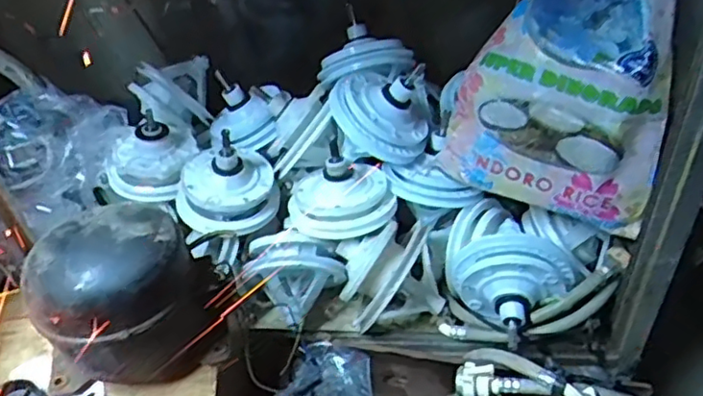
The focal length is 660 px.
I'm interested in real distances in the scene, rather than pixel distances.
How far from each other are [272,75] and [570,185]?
1.994 ft

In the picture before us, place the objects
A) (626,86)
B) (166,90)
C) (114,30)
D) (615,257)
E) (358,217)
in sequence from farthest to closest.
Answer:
(114,30), (166,90), (358,217), (615,257), (626,86)

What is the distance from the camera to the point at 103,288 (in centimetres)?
58.9

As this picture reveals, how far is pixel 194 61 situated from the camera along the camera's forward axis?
1.066 meters

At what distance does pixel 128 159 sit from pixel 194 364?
1.264 feet

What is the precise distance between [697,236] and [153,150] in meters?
0.818

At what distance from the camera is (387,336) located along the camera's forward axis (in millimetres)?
901

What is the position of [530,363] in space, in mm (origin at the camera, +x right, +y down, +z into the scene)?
(204, 188, 745)

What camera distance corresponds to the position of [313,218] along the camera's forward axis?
2.876 feet

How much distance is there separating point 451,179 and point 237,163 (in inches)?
11.48

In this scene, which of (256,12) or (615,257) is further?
(256,12)

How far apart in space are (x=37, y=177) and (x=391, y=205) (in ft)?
1.793

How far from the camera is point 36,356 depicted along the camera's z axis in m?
0.750

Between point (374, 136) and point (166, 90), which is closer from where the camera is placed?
point (374, 136)

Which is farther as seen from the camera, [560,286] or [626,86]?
[560,286]

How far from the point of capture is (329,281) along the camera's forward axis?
3.098 feet

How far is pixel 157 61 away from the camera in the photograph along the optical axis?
1152 millimetres

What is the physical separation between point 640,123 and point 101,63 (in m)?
0.927

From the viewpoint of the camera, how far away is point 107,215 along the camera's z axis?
630 millimetres

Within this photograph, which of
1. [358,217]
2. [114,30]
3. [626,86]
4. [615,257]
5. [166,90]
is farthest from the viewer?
[114,30]

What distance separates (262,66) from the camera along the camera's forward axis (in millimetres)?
1179

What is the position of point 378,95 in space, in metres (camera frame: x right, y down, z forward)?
(0.036, -0.135, 0.865)

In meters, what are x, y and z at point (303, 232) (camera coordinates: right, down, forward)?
(-0.064, 0.046, 0.888)
